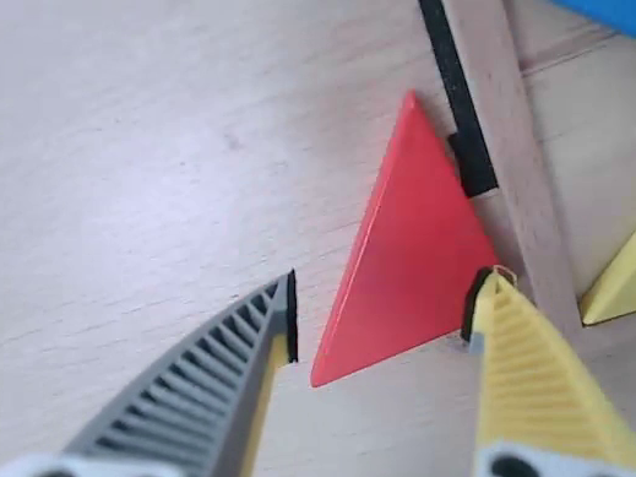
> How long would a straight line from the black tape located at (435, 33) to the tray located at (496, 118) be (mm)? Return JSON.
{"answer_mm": 24}
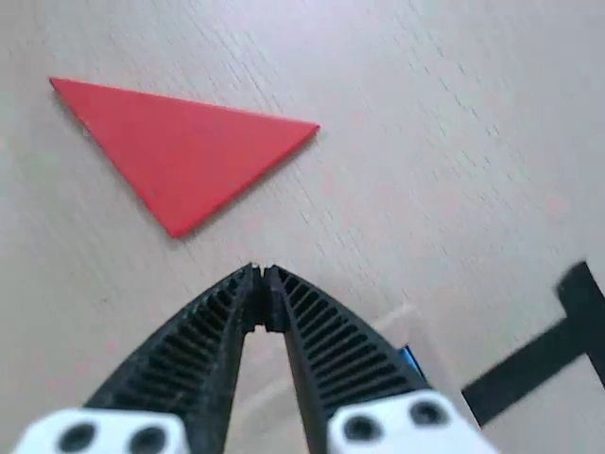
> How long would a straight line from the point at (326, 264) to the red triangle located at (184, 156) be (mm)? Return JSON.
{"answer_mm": 69}
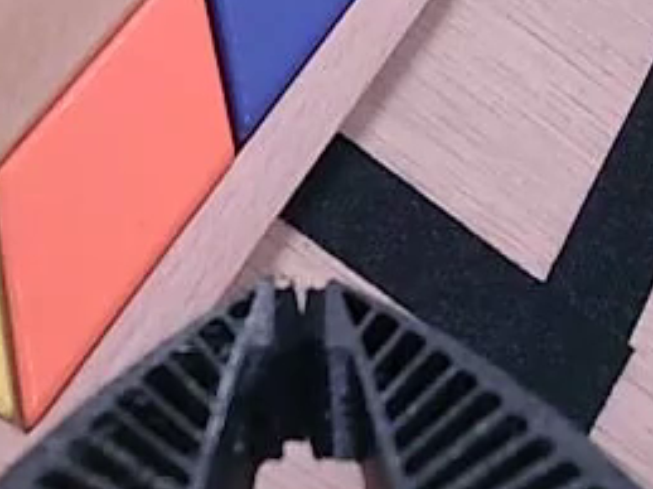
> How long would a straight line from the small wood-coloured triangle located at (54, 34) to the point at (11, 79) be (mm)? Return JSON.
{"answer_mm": 10}
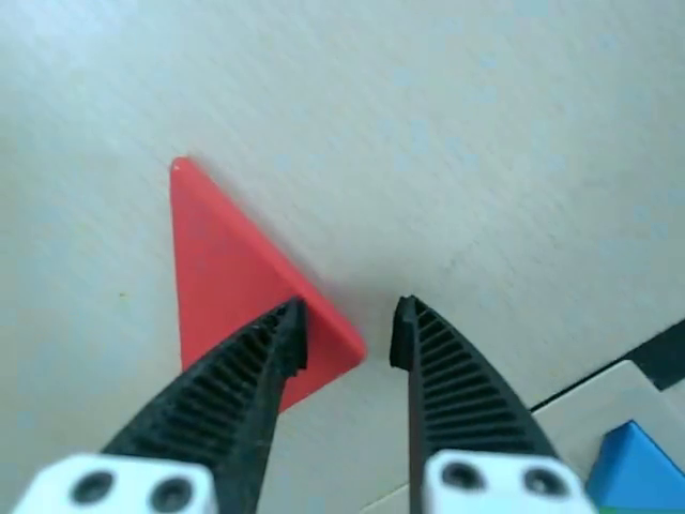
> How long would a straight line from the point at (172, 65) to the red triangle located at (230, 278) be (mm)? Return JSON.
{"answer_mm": 52}
